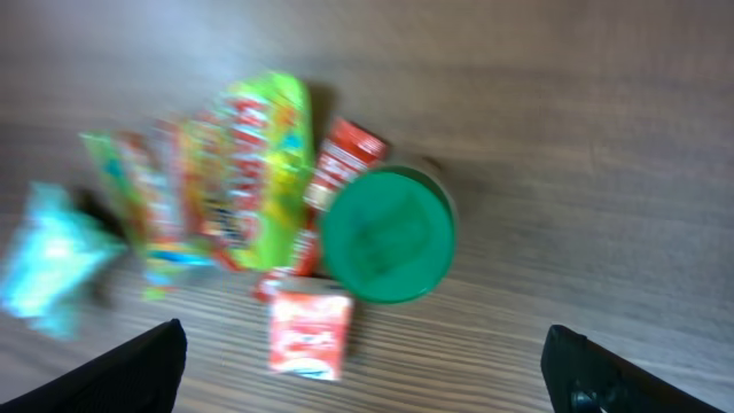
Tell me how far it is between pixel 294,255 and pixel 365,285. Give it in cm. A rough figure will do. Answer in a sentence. The distance of pixel 294,255 from pixel 365,285 is about 9 centimeters.
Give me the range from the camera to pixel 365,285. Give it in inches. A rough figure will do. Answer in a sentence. From the viewpoint of this photo, pixel 365,285 is 7 inches away.
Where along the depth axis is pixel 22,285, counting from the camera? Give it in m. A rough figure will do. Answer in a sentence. The distance between the lens and pixel 22,285 is 0.30 meters.
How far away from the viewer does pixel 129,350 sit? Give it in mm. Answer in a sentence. The distance between the lens and pixel 129,350 is 74 millimeters.
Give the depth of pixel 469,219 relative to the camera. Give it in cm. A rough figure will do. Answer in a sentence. The range from the camera to pixel 469,219 is 25 centimeters.
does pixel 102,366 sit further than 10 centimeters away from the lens no
